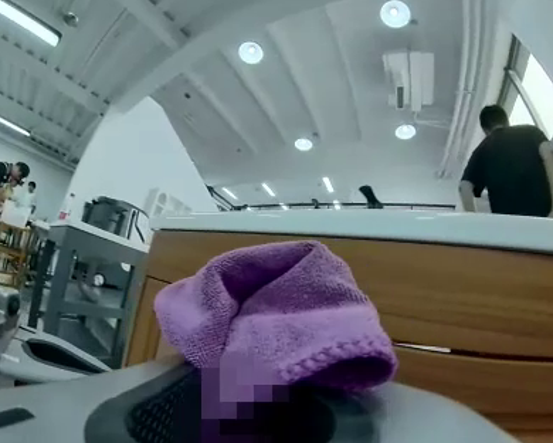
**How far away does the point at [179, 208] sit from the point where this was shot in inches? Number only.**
167

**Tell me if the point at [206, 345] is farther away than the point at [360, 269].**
Nope.

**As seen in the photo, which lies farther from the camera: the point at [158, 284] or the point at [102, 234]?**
point at [102, 234]

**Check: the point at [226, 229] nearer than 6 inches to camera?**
Nope.

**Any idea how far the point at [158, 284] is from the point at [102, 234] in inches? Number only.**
29

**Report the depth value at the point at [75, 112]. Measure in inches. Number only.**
104

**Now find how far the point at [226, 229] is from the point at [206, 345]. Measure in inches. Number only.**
7

